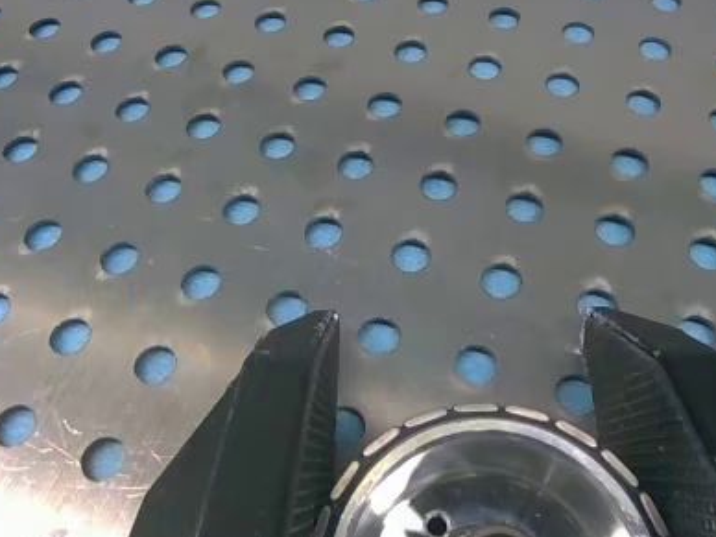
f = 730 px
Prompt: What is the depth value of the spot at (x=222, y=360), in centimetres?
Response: Around 12.1 cm

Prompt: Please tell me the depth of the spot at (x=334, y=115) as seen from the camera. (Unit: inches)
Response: Around 5.9 in

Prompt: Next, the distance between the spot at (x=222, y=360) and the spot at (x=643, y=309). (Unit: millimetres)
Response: Around 72 mm

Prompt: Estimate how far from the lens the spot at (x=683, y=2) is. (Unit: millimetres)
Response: Around 163 mm

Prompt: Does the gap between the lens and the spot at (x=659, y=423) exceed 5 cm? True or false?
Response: True

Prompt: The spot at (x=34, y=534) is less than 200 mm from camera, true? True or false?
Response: True

